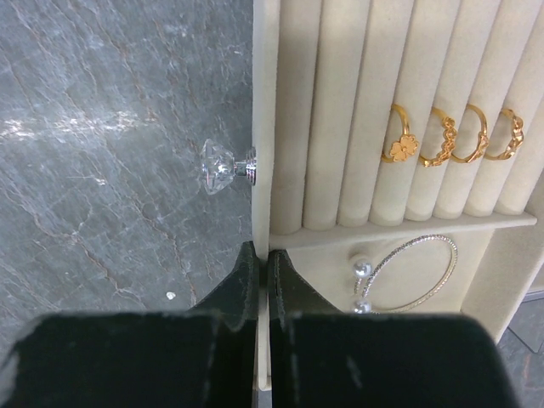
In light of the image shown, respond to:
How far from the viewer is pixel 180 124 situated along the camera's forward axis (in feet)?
0.611

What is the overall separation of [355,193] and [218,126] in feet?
0.289

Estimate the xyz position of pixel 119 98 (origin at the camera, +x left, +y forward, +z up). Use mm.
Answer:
(79, 174, 56)

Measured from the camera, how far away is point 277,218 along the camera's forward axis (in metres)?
0.150

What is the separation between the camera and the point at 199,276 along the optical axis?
0.787 feet

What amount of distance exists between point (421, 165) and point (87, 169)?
178 millimetres

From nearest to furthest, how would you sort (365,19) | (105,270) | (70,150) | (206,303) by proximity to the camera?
(206,303)
(365,19)
(70,150)
(105,270)

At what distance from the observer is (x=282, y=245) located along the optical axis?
0.490 ft

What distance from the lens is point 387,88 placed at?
0.452 feet

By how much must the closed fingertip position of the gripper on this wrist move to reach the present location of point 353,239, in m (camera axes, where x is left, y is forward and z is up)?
(-0.040, 0.006, 0.005)

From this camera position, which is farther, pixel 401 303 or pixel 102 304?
pixel 102 304

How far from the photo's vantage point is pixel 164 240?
8.66 inches

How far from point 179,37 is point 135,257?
139 millimetres

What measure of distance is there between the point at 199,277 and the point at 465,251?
173 mm

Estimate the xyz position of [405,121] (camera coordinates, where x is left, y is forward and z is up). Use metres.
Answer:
(-0.058, 0.143, 0.036)

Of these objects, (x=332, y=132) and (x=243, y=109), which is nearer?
(x=332, y=132)

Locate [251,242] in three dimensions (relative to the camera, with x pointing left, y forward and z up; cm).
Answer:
(0.8, 14.4, -1.6)

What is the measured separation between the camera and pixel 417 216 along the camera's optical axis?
0.540 ft

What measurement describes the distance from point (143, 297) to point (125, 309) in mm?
17

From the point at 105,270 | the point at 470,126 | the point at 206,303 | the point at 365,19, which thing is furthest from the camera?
the point at 105,270

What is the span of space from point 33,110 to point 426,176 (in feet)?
0.651

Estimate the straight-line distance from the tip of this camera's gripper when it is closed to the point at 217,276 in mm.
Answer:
106

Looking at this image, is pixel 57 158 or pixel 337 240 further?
pixel 57 158

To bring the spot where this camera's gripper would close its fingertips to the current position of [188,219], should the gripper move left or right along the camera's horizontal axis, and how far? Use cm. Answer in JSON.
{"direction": "left", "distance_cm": 5.2}

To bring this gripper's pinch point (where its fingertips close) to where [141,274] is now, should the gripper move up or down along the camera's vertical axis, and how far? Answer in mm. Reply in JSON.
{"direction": "down", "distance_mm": 28}

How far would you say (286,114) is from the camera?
0.135 m

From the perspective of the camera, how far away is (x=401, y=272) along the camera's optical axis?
0.594 ft
